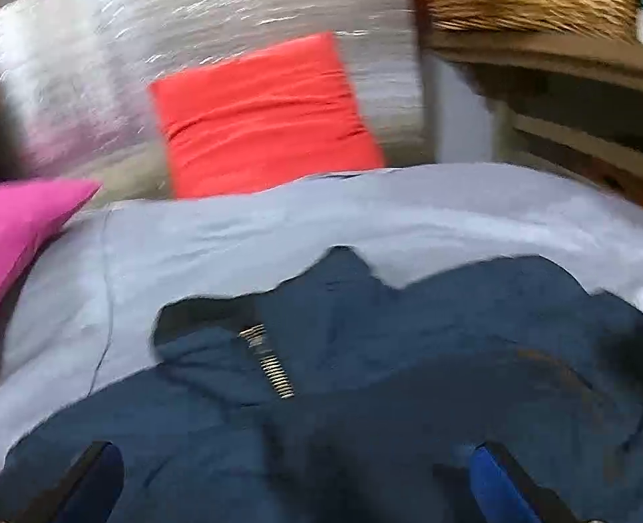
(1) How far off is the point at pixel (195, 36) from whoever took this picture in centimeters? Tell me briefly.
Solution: 76.9 cm.
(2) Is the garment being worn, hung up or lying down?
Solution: Lying down
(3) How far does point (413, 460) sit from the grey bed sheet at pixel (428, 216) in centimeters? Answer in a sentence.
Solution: I'd say 33.6 cm.
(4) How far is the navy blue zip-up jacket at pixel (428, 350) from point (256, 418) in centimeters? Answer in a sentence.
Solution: I'd say 12.1 cm.
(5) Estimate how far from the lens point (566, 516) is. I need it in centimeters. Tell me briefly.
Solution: Close to 6.6 cm.
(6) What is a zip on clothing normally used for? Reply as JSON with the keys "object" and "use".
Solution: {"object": "zip", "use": "fastening and unfastening clothing"}
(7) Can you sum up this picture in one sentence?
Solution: A dark blue garment with a zip lies on a pale grey sheet, with a red cushion and a pink one behind it and a woven basket on a wooden surface at the upper right.
